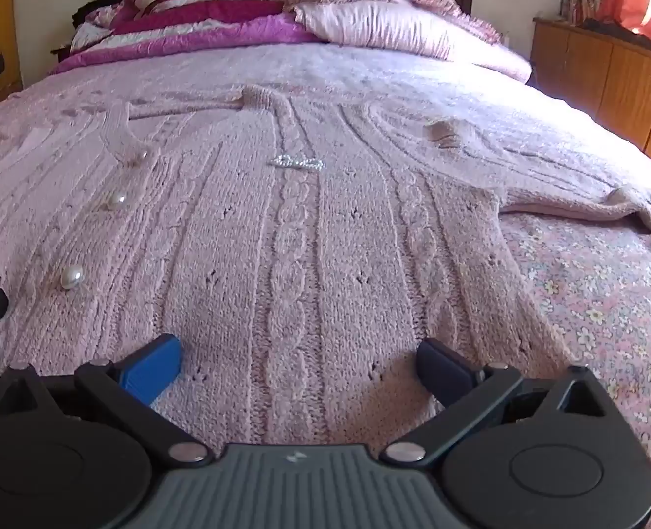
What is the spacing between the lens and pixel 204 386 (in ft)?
0.371

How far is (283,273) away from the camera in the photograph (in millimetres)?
153

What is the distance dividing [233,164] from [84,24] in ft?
6.960

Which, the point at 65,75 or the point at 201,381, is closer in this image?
the point at 201,381

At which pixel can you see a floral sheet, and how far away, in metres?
[604,302], 0.151 metres

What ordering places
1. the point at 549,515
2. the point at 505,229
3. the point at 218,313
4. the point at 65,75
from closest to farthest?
1. the point at 549,515
2. the point at 218,313
3. the point at 505,229
4. the point at 65,75

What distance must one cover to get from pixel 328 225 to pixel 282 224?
2.3 centimetres

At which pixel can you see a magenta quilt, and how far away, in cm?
(211, 32), 99.0 cm

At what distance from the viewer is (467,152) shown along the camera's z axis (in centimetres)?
29.4

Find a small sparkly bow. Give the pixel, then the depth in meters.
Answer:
[297, 162], 0.238 meters

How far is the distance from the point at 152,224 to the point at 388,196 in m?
0.133

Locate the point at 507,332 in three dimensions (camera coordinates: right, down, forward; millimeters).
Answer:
(74, 28, 134)

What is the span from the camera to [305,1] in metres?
1.069

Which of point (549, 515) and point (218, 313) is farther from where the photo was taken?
point (218, 313)

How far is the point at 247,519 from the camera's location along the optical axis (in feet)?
0.132

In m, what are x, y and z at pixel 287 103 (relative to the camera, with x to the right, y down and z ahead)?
(-0.037, -0.164, 0.348)

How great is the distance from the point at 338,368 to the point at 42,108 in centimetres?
67.6

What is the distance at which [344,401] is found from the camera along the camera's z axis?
0.116 meters

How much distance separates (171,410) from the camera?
0.103m

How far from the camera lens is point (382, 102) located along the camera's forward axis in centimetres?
41.3
